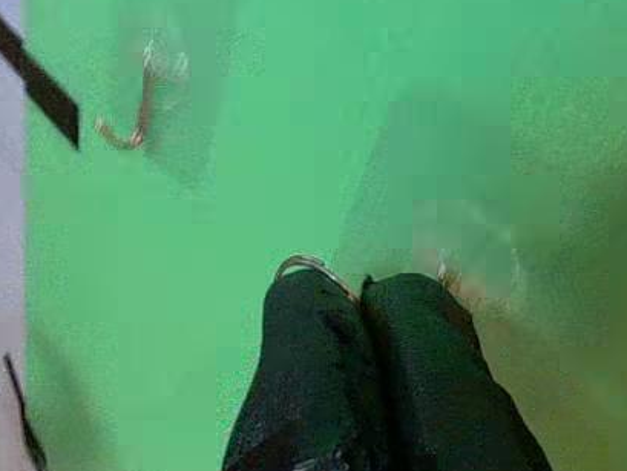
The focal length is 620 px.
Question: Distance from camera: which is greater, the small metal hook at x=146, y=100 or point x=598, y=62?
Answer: Probably the small metal hook at x=146, y=100.

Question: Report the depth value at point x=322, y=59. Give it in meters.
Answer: Approximately 0.136 m.

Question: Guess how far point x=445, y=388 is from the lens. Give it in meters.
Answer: Close to 0.068 m.

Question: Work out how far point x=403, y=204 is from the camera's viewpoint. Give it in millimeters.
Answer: The depth is 128 mm.

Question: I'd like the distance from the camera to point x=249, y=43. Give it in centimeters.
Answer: Somewhere near 15.3 cm.

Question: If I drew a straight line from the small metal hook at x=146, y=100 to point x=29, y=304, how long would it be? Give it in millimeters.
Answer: Around 193 mm.

